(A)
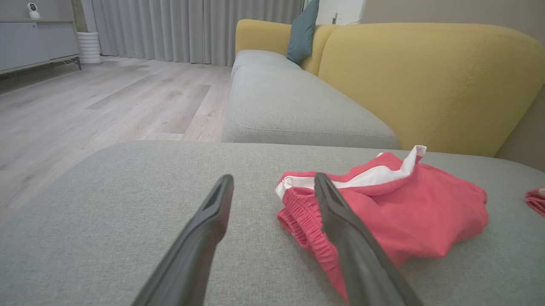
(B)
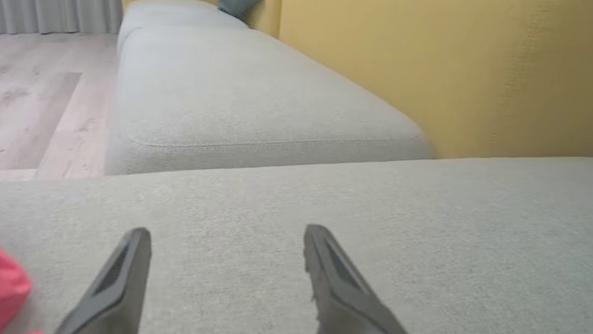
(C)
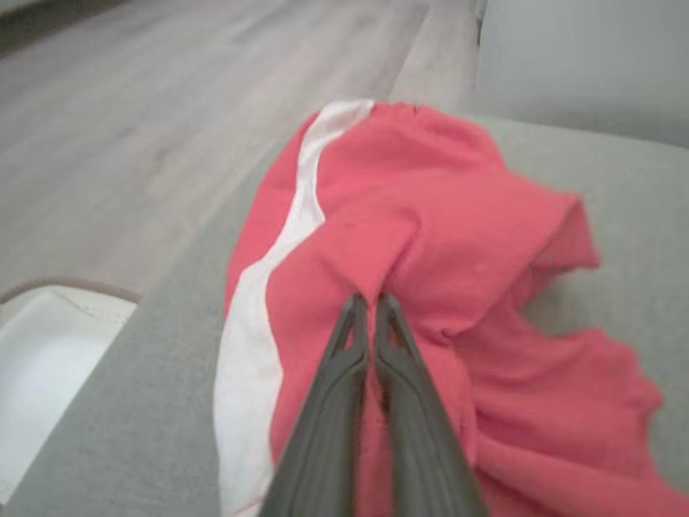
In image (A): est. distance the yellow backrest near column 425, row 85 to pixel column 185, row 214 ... 74.9 cm.
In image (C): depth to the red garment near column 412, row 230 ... 11.8 cm.
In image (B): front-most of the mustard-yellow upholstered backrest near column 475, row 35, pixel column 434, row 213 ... Pixel column 434, row 213.
